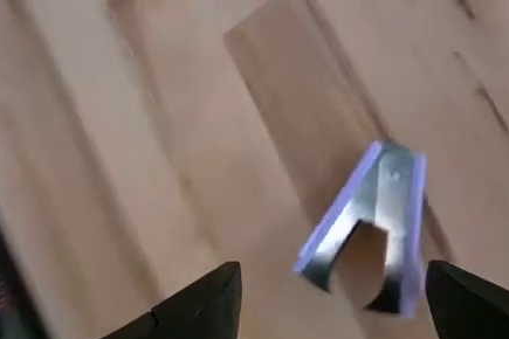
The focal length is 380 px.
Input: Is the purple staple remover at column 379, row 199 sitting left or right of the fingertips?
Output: right
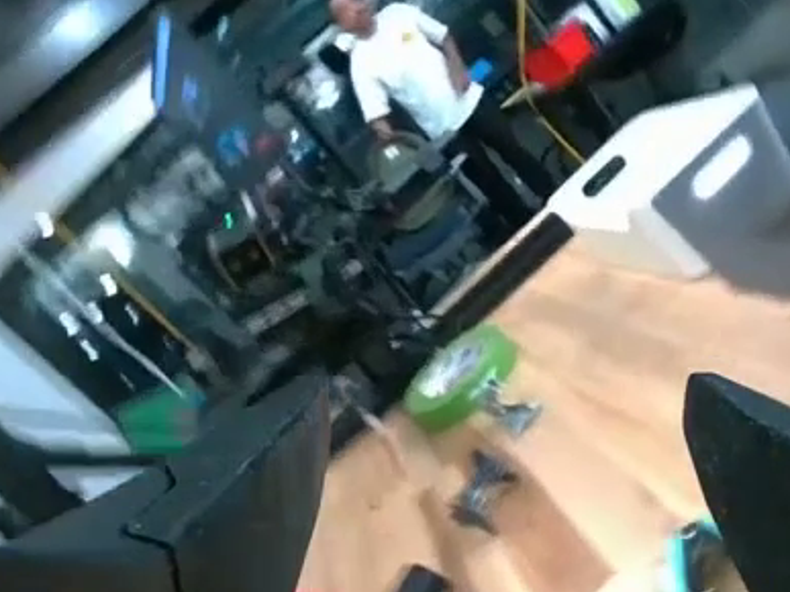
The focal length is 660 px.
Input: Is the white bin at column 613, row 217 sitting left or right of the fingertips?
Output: right
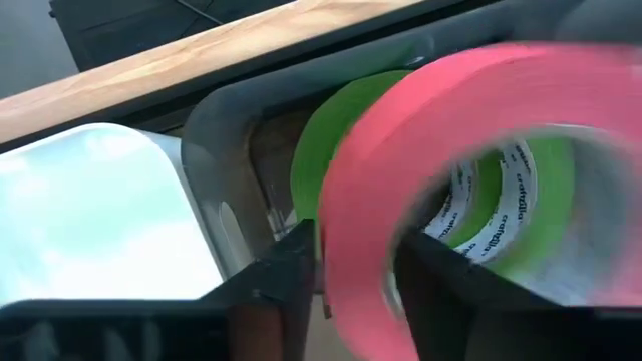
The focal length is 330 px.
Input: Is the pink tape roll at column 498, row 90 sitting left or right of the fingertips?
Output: right
